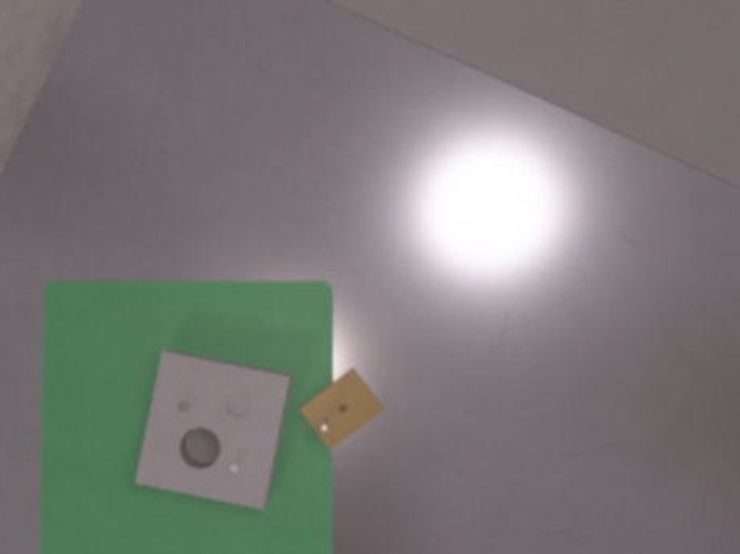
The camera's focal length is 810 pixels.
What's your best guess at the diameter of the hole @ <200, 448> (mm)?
37

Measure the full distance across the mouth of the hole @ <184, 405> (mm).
11

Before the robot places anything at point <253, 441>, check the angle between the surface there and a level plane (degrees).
0

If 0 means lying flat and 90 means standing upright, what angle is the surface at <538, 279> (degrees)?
0

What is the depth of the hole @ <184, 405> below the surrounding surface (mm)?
6

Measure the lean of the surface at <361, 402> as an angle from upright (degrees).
90

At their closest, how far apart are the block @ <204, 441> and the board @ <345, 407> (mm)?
13

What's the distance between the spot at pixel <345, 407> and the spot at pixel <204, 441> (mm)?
136

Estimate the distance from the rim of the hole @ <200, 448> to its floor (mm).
29

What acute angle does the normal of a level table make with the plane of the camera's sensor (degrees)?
87

